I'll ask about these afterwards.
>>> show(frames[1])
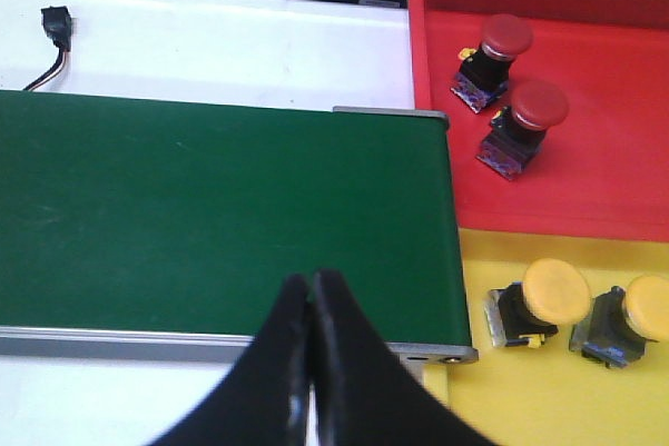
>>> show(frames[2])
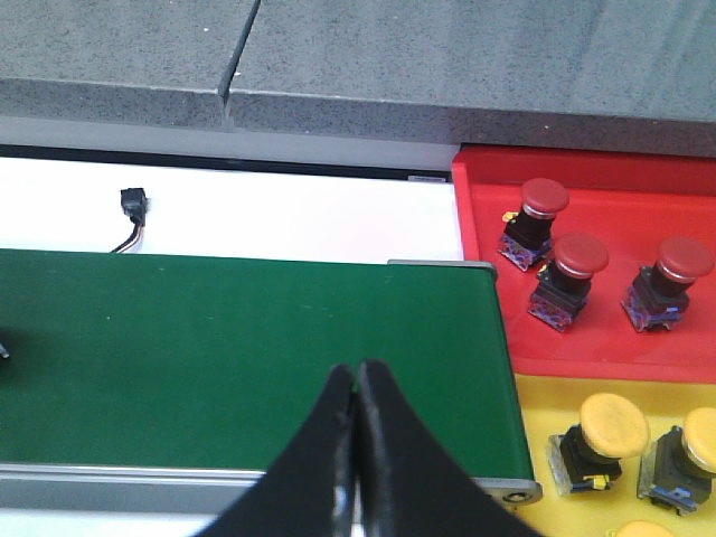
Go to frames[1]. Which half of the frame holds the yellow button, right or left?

Right

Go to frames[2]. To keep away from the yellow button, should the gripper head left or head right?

Left

